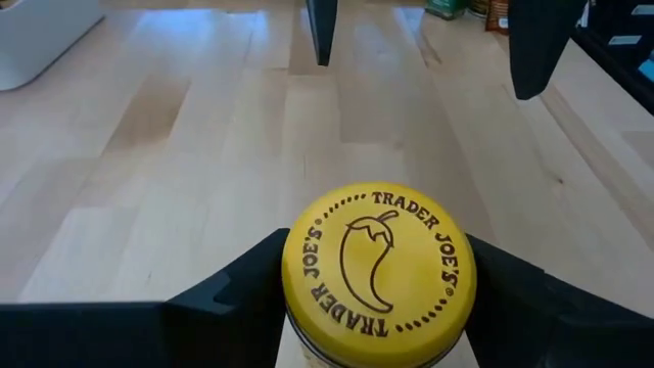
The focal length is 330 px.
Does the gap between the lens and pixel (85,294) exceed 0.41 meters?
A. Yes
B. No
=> B
